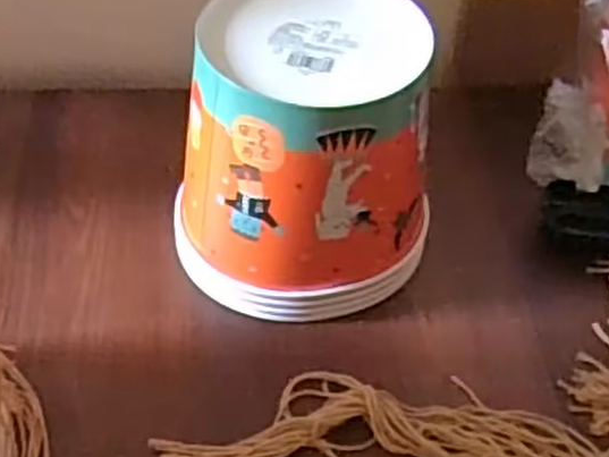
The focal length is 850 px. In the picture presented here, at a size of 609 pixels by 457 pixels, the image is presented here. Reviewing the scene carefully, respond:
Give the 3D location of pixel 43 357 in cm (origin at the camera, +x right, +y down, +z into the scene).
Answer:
(-15.8, 7.8, 50.4)

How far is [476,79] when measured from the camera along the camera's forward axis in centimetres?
67.9

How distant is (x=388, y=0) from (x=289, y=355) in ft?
0.72

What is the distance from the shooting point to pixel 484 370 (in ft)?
1.72

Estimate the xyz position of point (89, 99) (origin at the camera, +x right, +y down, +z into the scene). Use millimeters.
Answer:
(-171, -102, 681)

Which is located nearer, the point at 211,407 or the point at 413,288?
the point at 211,407

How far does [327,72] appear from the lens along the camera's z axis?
47.8 cm

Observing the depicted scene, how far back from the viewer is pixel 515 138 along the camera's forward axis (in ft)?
2.16

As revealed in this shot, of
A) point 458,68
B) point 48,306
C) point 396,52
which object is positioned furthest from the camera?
point 458,68

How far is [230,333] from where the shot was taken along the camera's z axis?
0.53 metres

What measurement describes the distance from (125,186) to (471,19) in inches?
11.40

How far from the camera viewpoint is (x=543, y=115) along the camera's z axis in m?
0.67

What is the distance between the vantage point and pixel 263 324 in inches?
21.19

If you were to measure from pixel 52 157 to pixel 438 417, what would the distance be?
0.34 m

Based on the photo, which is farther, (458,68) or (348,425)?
(458,68)

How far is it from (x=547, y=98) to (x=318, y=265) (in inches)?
10.94

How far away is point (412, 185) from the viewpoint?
0.51m

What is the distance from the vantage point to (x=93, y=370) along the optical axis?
0.50 metres

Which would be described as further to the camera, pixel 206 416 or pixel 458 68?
pixel 458 68

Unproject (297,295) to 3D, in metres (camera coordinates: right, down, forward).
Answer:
(-0.004, 0.042, 0.522)

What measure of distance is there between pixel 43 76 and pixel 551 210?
0.46 m

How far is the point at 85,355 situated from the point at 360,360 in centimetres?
16.9

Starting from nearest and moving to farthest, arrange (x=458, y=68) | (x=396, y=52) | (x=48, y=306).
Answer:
(x=396, y=52)
(x=48, y=306)
(x=458, y=68)
